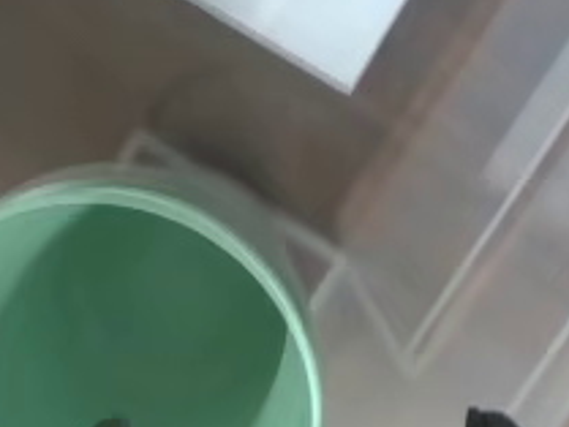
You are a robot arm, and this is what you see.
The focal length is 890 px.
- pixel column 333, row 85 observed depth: 25.0 cm
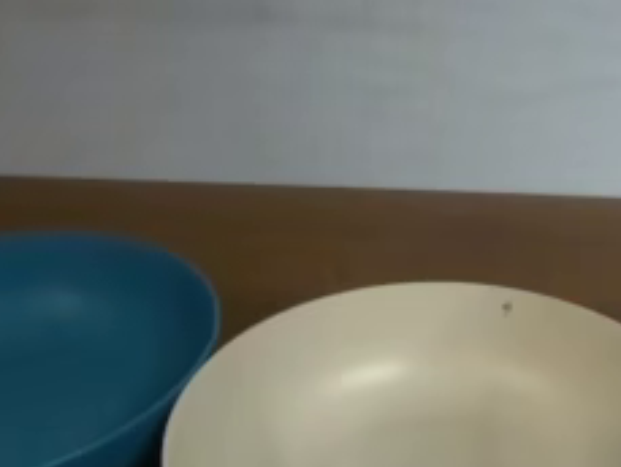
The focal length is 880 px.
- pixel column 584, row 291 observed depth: 48.5 cm
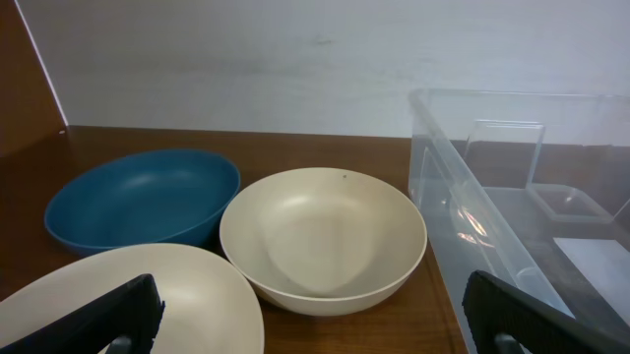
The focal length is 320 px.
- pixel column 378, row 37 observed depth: 53.4 cm
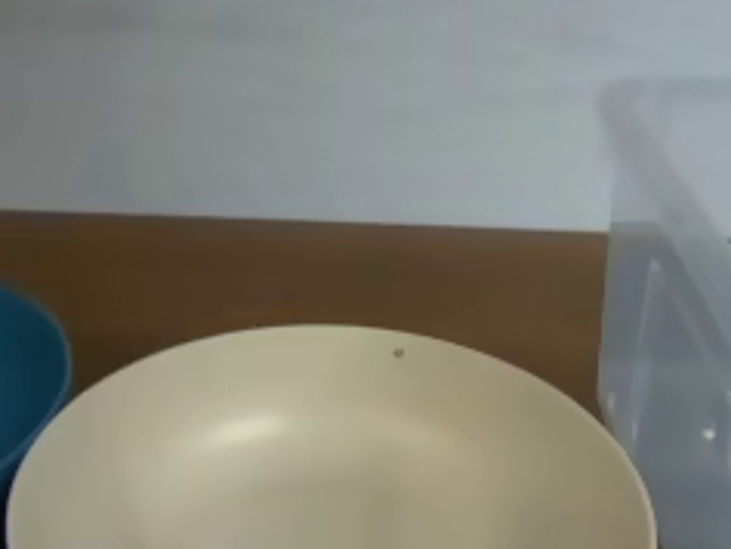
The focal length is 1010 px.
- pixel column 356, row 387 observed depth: 40.4 cm
